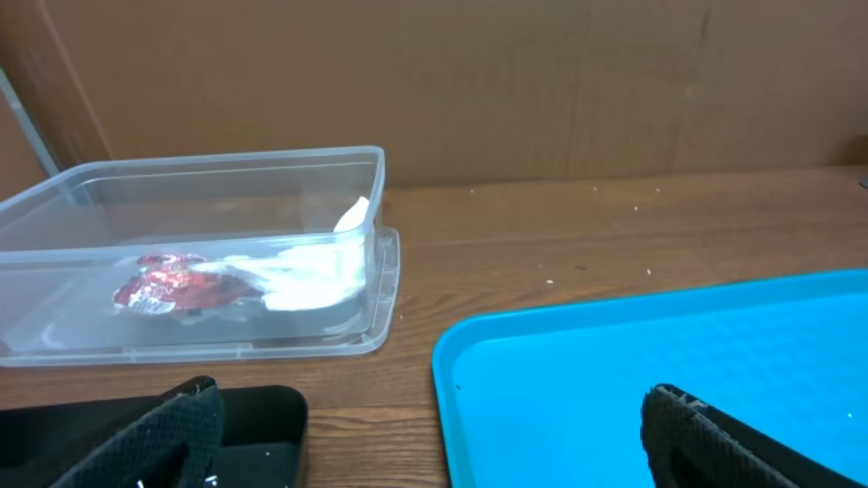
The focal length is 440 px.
fingertips to the black tray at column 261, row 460 (inches): 8.6
